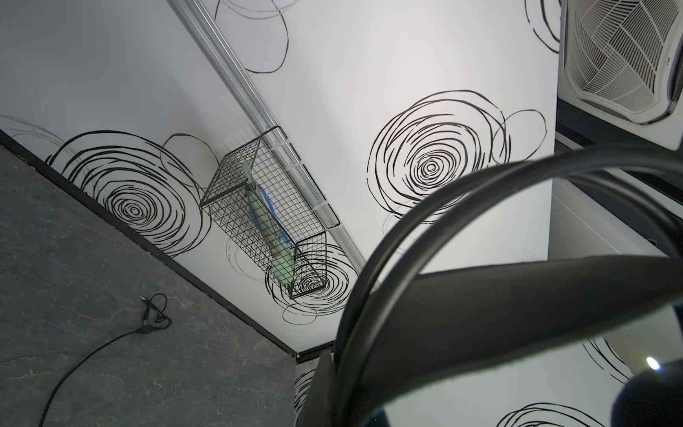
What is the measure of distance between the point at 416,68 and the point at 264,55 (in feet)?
0.883

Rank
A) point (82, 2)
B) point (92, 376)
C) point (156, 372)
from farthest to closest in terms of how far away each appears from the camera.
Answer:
1. point (156, 372)
2. point (92, 376)
3. point (82, 2)

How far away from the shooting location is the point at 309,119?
20.41 inches

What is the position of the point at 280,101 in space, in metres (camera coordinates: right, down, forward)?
(-0.115, -0.197, 0.496)

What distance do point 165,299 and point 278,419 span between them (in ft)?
1.605

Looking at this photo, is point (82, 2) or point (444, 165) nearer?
point (82, 2)

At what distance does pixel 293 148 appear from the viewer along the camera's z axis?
0.513 metres

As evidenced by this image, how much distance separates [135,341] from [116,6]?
0.554 meters

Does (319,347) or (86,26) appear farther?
(319,347)

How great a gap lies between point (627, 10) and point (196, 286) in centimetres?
232.5

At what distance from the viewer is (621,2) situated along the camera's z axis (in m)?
1.366

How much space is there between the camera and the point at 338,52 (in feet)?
1.490

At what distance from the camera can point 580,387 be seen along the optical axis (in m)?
0.655

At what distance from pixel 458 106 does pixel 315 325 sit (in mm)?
799

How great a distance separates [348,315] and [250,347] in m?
0.847

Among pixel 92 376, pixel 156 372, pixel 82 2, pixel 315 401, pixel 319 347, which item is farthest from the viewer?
pixel 319 347

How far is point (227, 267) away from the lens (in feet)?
2.458

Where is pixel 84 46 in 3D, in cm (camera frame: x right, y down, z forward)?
(-41.9, -25.5, 43.1)

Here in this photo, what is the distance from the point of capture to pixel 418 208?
0.085 m

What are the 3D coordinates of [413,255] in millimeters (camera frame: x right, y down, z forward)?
(19, 10, 67)

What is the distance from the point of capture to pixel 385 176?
60.6cm

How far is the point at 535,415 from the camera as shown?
2.155 feet

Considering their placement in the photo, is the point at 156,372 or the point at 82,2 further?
the point at 156,372
